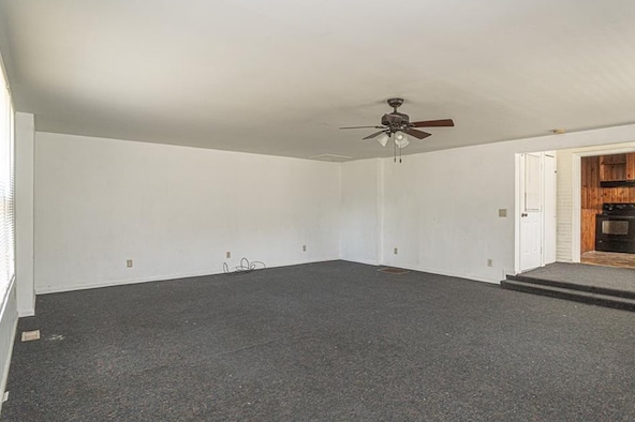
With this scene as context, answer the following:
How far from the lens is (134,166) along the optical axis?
620 centimetres

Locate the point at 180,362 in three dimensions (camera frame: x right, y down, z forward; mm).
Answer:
(-1112, 1235, 3120)

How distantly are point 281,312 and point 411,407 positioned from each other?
7.79 ft

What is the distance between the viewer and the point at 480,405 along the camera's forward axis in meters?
2.43

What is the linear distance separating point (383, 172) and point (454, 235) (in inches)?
80.6

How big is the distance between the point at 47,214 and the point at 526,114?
6442mm

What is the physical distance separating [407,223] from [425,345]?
14.3 feet

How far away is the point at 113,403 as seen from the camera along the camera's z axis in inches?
98.3

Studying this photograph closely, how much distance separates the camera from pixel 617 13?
6.86 feet

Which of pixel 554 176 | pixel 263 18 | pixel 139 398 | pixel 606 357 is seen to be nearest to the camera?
pixel 263 18

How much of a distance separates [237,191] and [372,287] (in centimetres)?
320

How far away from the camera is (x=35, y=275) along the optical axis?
5.41 m

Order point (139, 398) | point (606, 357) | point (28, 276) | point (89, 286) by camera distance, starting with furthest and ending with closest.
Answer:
point (89, 286) → point (28, 276) → point (606, 357) → point (139, 398)

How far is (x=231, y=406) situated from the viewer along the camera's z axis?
2452mm

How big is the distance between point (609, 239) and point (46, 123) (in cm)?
1062

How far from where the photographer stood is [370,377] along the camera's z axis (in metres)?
2.83

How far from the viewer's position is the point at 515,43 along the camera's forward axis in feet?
8.12

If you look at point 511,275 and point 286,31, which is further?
point 511,275

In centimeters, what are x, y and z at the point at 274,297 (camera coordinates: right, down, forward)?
(-60, 120, 531)

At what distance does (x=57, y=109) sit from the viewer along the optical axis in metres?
4.24

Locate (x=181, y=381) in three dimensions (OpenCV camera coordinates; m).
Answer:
(-0.98, 1.24, 2.78)

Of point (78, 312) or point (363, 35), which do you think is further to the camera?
point (78, 312)

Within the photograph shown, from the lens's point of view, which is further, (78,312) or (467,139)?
(467,139)
